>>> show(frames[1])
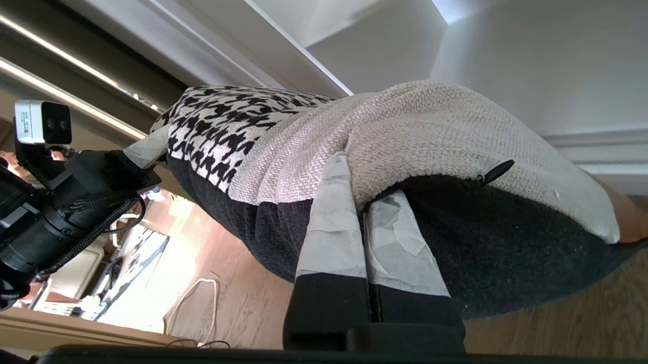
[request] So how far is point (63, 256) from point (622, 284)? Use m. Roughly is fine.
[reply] 0.81
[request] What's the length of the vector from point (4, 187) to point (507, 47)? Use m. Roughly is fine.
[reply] 0.77
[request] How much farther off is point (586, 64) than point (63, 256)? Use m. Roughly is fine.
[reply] 0.22
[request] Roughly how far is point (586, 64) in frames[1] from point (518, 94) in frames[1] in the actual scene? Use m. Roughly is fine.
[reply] 0.13
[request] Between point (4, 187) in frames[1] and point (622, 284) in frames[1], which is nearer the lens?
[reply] point (4, 187) in frames[1]
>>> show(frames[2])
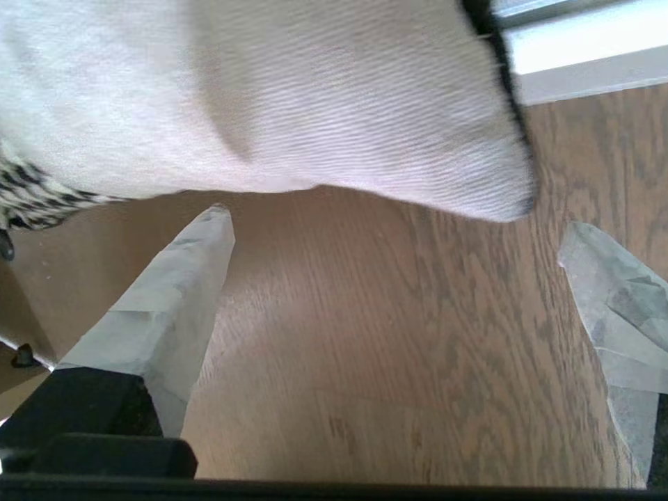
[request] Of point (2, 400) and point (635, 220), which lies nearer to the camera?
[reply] point (635, 220)
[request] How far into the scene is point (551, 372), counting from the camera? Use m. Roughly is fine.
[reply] 0.28
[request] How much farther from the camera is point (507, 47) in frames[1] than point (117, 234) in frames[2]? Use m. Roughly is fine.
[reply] 0.10
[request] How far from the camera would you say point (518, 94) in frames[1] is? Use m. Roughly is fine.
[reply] 0.68
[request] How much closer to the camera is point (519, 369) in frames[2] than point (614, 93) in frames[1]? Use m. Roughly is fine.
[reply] 0.29
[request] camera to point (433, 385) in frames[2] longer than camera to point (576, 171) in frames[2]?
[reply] Yes.
